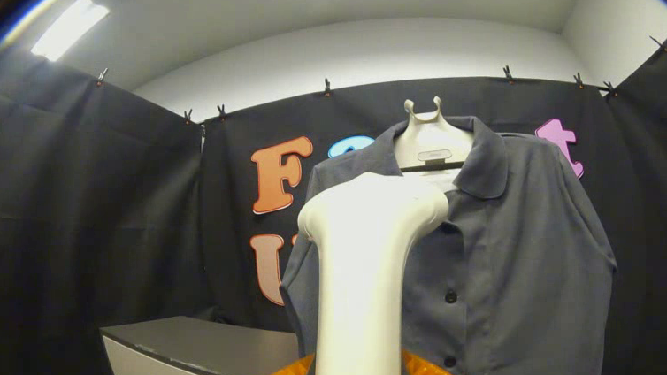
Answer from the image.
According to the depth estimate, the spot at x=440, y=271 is 0.33 metres from the camera.
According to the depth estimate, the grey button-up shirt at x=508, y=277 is 0.30 metres from the camera.
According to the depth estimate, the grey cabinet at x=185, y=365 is 0.38 metres from the camera.
